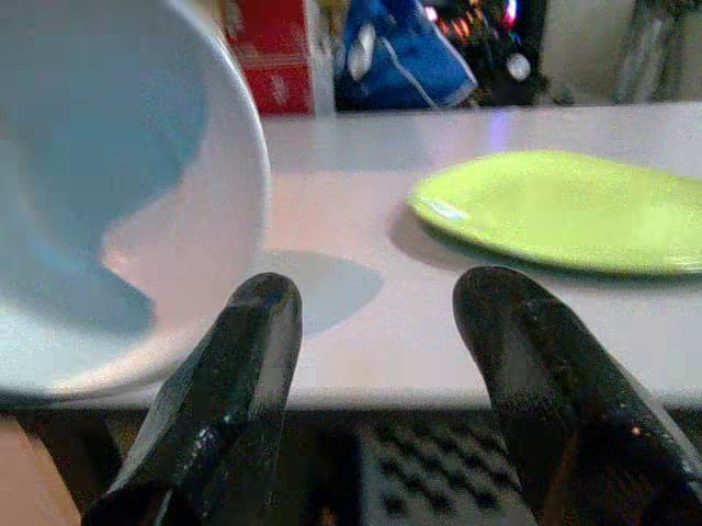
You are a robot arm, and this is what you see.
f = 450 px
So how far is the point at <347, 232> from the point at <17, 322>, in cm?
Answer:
19.9cm
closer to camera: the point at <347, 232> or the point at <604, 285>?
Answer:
The point at <604, 285>
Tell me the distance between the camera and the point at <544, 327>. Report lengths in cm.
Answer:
7.0cm
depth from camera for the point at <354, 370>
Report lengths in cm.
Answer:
18.7cm
